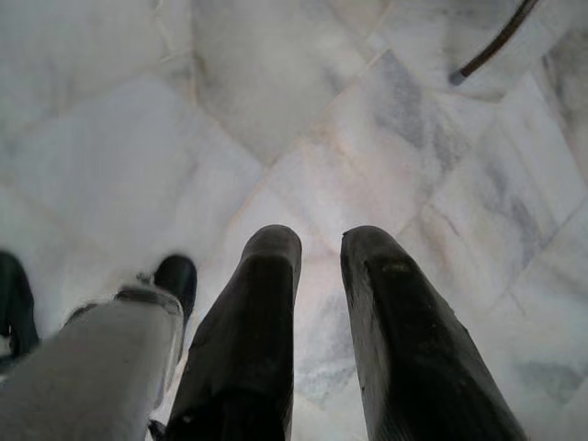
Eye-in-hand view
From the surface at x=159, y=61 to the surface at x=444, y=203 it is 617 mm.
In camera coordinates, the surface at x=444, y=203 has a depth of 786 mm.
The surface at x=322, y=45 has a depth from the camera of 690 mm.
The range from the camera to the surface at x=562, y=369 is 925 mm.
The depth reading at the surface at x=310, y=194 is 695 mm.
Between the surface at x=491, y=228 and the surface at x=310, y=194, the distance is 444 mm.
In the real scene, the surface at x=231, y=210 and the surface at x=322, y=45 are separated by 354 mm, point to point.
